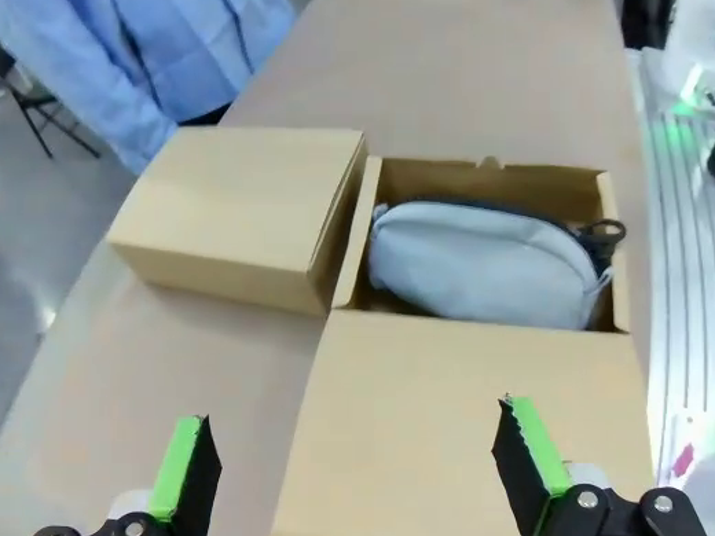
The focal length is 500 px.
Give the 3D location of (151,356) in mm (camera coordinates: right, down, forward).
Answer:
(-218, 93, 494)

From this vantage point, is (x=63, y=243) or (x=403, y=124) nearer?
(x=403, y=124)

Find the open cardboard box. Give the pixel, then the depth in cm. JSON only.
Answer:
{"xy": [481, 179], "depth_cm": 48.7}

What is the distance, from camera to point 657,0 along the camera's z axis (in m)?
1.78

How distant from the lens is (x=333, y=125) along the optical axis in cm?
66.4

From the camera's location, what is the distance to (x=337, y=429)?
326 mm

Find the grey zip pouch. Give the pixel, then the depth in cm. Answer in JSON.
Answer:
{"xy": [481, 264], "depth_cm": 41.3}

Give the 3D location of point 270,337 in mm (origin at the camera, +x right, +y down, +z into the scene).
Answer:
(-87, 69, 489)

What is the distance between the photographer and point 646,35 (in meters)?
1.92

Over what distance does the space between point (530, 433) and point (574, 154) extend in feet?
1.78

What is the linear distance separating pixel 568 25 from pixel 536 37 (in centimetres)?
8.3

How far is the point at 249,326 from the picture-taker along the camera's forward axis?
0.50 m

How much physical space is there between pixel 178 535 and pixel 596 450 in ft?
0.90

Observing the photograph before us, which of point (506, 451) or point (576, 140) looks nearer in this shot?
point (506, 451)

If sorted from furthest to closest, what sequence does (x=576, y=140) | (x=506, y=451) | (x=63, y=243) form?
(x=63, y=243)
(x=576, y=140)
(x=506, y=451)

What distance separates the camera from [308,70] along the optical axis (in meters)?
0.75

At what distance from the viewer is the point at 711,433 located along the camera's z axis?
0.47 meters

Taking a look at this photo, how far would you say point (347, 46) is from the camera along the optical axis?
781mm

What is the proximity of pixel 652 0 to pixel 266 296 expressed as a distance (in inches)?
94.54
